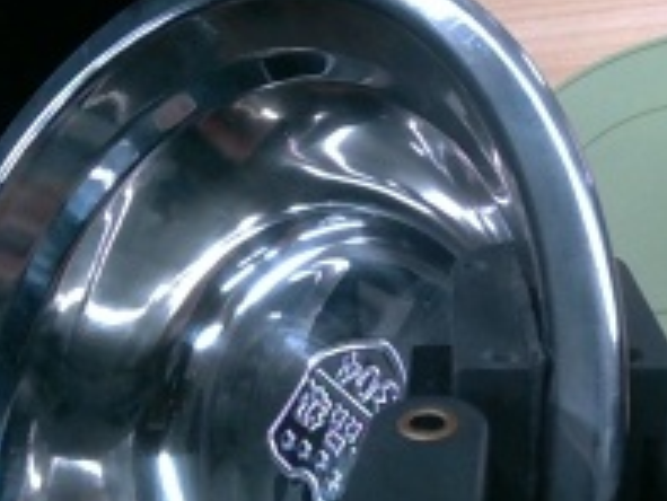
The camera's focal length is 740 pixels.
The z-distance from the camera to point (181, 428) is 153 millimetres.
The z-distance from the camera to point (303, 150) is 141 millimetres.
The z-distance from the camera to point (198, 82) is 139 millimetres.
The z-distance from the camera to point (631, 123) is 248 millimetres.
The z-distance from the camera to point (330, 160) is 138 millimetres.
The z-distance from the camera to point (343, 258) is 141 millimetres.
